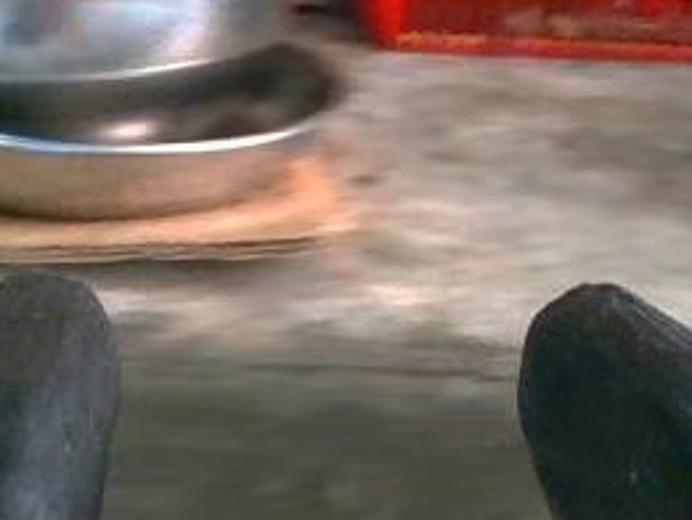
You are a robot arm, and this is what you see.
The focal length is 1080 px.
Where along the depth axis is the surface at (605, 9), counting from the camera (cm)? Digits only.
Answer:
58.0
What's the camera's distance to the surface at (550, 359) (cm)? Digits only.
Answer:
10.1
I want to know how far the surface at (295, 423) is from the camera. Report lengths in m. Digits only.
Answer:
0.263
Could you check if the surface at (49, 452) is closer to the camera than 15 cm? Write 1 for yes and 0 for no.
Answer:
1
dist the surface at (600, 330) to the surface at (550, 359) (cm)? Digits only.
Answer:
0.8
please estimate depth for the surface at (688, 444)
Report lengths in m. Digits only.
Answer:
0.076
